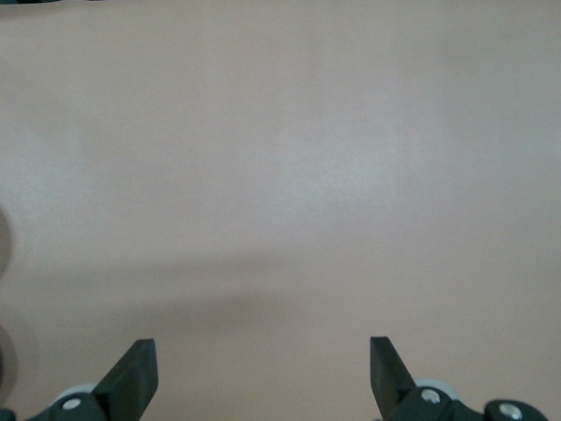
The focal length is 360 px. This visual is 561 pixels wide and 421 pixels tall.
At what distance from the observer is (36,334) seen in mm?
614

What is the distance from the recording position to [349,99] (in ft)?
1.964

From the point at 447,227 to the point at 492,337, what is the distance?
0.664 ft

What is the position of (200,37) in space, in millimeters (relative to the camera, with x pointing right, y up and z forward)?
(-133, 286, 601)

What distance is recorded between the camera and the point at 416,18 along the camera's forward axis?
59.4cm

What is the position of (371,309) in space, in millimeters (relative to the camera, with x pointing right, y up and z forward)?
(152, -166, 603)

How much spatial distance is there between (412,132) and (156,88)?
43.2cm

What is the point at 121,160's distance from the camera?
607mm

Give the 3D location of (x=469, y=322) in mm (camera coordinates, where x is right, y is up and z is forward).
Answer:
(319, -188, 601)

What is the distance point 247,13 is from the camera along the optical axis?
1.964 feet

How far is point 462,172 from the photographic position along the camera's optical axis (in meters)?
0.597

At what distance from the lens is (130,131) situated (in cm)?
60.6

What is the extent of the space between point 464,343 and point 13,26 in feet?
3.022

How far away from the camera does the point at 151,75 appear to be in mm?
604

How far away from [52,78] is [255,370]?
596 mm

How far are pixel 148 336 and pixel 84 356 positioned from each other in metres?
0.114

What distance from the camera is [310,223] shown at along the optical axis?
1.979 feet

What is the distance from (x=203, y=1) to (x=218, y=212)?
35.1 centimetres
